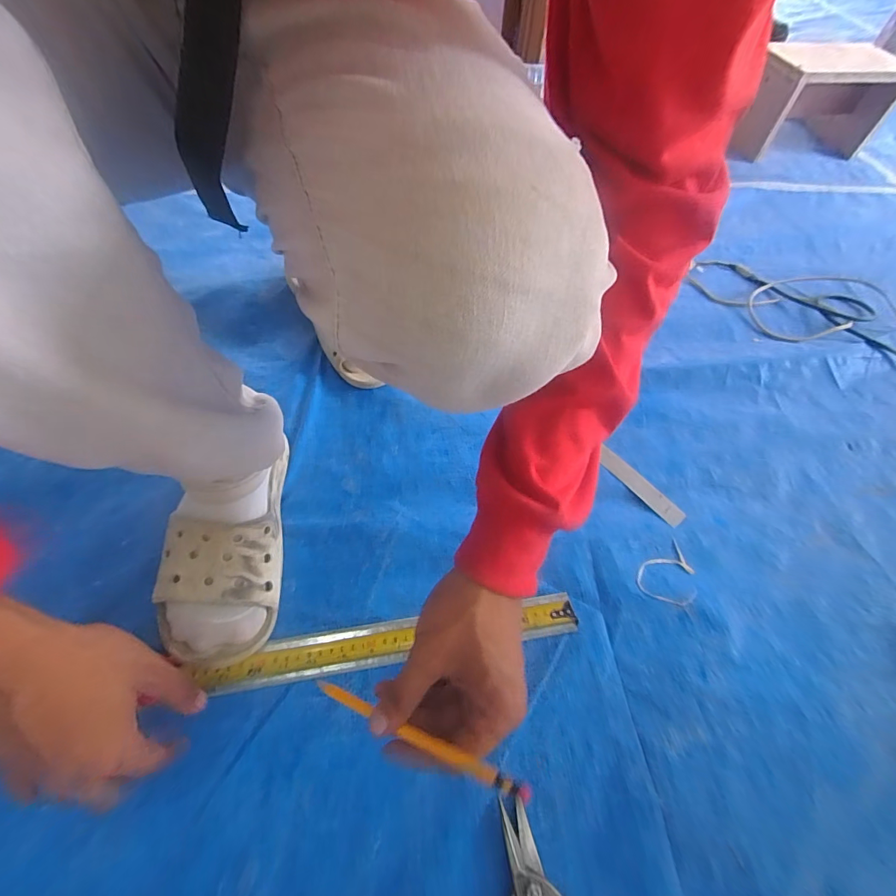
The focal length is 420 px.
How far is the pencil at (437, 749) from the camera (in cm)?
26.0
